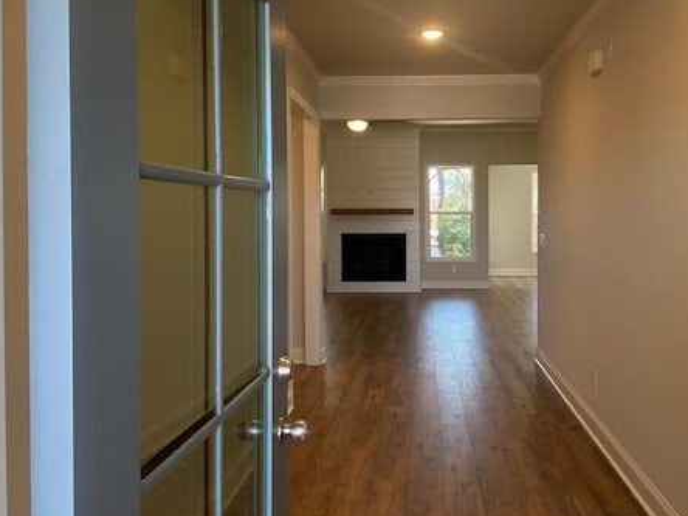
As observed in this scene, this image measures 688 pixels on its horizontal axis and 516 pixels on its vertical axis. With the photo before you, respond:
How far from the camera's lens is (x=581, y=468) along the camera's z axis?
9.80 feet

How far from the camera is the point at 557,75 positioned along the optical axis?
14.1ft

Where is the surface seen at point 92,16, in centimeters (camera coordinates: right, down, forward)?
(-26, -26, 66)

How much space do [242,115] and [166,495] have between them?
712 mm

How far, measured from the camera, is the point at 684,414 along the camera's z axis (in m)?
2.18

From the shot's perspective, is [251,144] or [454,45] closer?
[251,144]

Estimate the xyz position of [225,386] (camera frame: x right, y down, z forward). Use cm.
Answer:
(-22, 24, 117)

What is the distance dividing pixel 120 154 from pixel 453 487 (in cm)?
254

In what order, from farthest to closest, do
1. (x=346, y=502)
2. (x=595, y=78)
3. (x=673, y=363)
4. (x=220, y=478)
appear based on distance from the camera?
(x=595, y=78) > (x=346, y=502) > (x=673, y=363) > (x=220, y=478)

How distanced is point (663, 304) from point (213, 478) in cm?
194

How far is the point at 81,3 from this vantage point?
645 millimetres

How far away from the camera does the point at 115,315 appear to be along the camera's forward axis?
72 cm

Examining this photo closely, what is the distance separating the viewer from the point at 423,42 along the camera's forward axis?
4.05 m

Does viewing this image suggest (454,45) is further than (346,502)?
Yes

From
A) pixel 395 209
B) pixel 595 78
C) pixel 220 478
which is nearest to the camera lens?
pixel 220 478

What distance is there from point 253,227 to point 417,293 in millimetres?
8188

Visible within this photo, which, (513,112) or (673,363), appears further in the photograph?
(513,112)

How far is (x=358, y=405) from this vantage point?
4.10 metres

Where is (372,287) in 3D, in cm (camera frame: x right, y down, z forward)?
(47, 46, 962)

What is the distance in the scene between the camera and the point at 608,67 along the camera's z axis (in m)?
3.05

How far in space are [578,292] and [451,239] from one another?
248 inches

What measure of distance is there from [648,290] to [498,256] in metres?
9.37

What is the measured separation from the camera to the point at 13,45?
61cm
